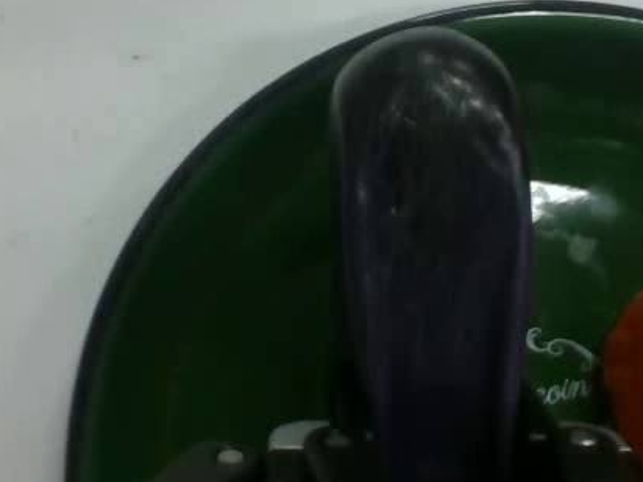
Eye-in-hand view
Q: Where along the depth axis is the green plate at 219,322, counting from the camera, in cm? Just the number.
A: 24.3
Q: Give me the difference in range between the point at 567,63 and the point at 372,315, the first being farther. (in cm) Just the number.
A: 9.1
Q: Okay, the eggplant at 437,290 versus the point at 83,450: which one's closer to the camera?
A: eggplant at 437,290
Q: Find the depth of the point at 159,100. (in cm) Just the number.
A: 27.3
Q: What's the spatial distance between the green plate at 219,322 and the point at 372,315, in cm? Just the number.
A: 9.5
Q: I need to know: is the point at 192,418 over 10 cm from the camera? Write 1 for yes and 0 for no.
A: 1
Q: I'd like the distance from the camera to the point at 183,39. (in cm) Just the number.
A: 27.8
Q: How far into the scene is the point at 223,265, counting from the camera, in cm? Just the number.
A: 24.3
